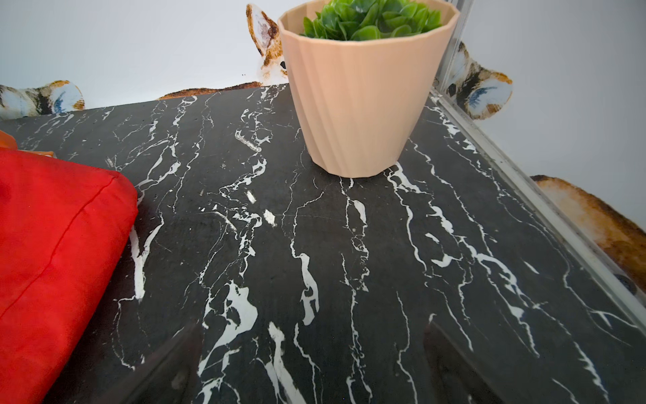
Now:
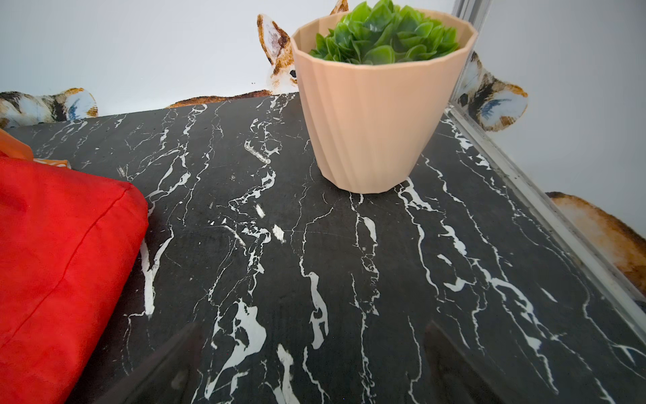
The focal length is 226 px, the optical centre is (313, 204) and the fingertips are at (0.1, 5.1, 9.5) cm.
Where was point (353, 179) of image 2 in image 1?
[342, 162]
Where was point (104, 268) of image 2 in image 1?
[92, 253]
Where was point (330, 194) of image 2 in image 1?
[321, 179]
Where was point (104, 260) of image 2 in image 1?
[92, 245]
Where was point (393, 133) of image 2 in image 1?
[380, 112]
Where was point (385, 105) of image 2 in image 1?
[371, 83]
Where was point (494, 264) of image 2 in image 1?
[479, 241]
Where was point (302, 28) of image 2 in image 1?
[289, 11]
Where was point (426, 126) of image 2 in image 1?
[412, 106]
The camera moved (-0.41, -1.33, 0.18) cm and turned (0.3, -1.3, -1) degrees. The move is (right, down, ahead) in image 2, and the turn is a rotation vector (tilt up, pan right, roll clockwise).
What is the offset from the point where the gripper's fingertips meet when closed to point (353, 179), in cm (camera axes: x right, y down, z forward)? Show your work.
Match in image 1: (342, 162)
Lens distortion: small, but non-square pixels can throw off triangulation
Depth by eye ≈ 21.6 cm
Right of the camera ≈ 3.8 cm
Down from the camera ≈ -2.2 cm
From the fingertips = (right, down, depth) - fingertips = (3.8, -2.2, 21.6) - (0.1, 5.1, 9.5) = (3.7, -7.3, 12.1) cm
Between the fingers? no
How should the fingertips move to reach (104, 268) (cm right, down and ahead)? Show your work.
Match in image 1: (92, 253)
Lens distortion: small, but non-square pixels can throw off triangulation
Depth by eye ≈ 17.2 cm
Right of the camera ≈ -16.0 cm
Down from the camera ≈ 4.5 cm
From the fingertips = (right, down, depth) - fingertips = (-16.0, 4.5, 17.2) - (0.1, 5.1, 9.5) = (-16.1, -0.6, 7.7) cm
Between the fingers? no
